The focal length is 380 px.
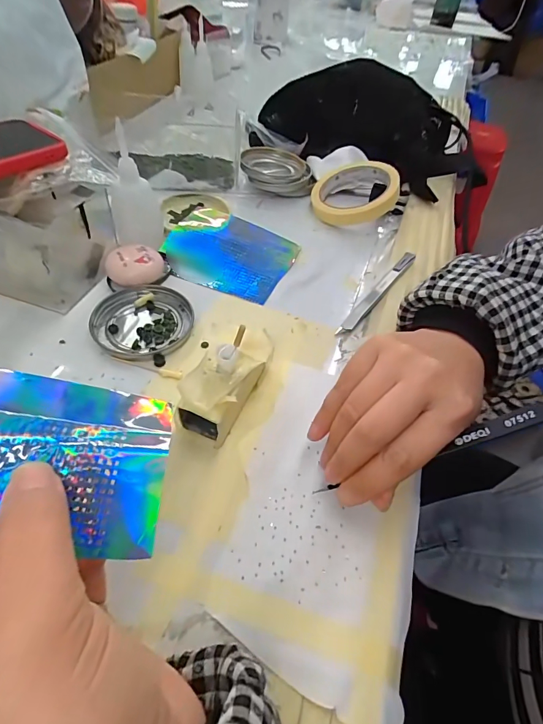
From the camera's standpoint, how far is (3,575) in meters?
0.10

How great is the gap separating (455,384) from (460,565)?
0.605ft

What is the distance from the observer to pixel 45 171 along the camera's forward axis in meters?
0.32

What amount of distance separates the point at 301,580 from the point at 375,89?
649 millimetres

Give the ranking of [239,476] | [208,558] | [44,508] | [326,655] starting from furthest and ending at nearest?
[239,476], [208,558], [326,655], [44,508]

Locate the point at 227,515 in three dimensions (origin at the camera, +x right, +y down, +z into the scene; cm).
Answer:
(-2.6, 9.1, 22.8)

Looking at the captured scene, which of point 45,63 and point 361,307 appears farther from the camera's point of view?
point 45,63

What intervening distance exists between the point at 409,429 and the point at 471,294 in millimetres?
112

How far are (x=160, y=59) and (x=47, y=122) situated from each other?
35.4 cm

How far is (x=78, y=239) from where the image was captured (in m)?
0.32

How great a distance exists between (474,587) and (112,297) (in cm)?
35.7

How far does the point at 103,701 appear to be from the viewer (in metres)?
0.10

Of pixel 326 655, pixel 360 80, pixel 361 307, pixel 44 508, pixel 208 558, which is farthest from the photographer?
pixel 360 80

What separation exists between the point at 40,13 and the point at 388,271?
17.34 inches

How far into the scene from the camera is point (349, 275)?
388 millimetres

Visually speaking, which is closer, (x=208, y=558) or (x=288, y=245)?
(x=208, y=558)

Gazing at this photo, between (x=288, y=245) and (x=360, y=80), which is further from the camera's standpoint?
(x=360, y=80)

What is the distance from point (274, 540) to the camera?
8.70 inches

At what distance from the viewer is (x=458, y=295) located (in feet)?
0.84

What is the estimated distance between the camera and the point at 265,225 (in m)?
0.41

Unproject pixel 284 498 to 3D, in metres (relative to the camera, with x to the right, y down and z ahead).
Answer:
(0.008, 0.084, 0.237)

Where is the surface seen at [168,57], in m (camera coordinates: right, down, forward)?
(-0.167, -0.492, 0.621)

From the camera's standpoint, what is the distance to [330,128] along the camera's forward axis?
2.154 ft
